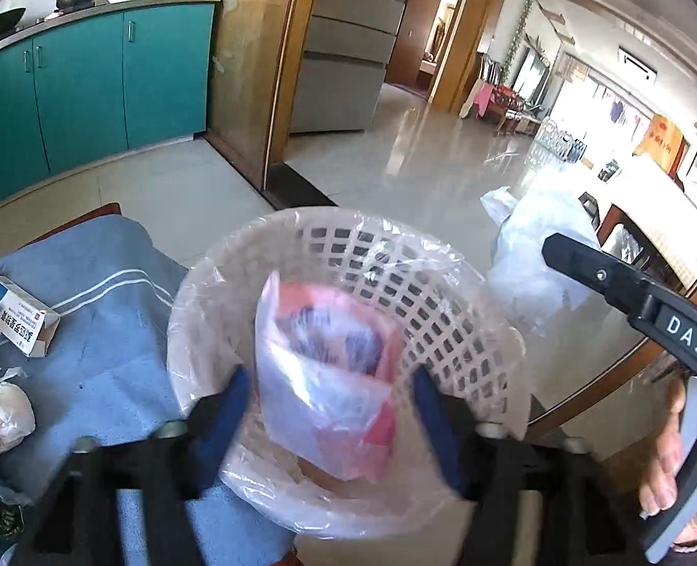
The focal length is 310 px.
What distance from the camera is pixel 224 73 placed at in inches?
42.29

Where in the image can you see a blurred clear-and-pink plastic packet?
[327,376]

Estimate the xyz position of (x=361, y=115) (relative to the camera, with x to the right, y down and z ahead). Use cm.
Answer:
(9.4, -107.5, 179.3)

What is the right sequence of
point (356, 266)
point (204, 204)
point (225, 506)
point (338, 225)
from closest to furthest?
point (225, 506) < point (338, 225) < point (356, 266) < point (204, 204)

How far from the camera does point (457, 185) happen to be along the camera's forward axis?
1.77m

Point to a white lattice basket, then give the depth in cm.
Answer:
(393, 279), 34.6 cm

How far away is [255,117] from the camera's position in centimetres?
101.9

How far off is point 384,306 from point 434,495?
24.4 centimetres

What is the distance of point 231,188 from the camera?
1.14 metres

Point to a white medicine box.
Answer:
(21, 320)

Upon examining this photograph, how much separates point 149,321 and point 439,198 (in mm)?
1554

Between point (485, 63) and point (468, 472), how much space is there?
15.036 ft

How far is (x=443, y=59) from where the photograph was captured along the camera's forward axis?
3.19 metres

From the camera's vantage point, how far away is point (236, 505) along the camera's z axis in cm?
14.6

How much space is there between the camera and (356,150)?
67.31 inches

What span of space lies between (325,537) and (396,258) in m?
0.27

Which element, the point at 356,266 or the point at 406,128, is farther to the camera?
the point at 406,128

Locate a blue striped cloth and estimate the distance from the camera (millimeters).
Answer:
[104, 330], 196 millimeters

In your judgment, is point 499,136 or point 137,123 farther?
point 499,136

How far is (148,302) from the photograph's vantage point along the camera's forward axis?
0.23 metres

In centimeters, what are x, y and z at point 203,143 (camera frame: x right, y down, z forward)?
(-73.6, -73.1, 136.9)
